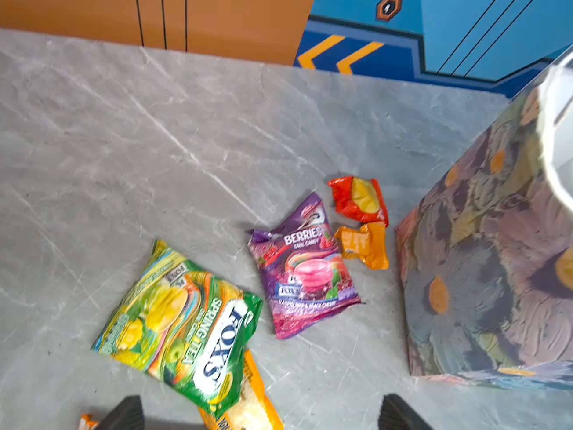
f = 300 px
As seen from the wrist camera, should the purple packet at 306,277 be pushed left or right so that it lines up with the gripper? left
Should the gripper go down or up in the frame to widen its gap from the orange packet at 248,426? up
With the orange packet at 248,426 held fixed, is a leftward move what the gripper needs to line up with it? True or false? true
